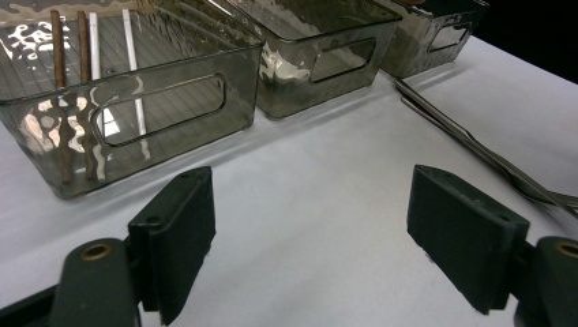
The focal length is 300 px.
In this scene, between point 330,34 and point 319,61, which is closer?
point 330,34

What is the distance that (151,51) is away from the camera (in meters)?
0.31

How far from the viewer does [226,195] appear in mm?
207

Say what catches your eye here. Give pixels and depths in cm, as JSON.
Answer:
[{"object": "fork", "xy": [480, 151], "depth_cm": 28.0}]

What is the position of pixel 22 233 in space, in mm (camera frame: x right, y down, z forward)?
(-151, 40, 166)

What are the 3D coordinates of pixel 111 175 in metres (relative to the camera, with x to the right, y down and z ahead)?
(-0.115, 0.007, 0.190)

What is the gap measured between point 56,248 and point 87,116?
0.08m

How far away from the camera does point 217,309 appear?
6.18 inches

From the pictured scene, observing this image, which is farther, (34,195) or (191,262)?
(34,195)

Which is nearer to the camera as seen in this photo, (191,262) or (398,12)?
(191,262)

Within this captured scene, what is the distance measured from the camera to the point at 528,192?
0.26 metres

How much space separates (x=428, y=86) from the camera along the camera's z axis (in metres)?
0.36

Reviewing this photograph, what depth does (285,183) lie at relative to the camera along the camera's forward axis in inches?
8.81

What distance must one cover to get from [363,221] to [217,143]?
0.420ft

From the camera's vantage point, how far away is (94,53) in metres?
0.29

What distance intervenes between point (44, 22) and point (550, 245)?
1.446ft

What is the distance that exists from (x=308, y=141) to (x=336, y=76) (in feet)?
0.23

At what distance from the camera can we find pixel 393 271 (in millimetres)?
189
